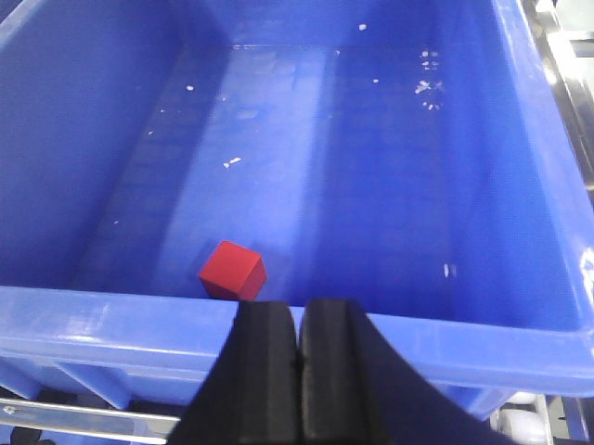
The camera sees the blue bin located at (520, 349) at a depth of 159 mm.
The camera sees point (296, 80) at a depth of 538 mm.
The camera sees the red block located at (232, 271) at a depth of 334 mm.
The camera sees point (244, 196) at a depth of 432 mm.
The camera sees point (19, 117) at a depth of 328 mm.
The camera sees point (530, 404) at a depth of 319 mm.
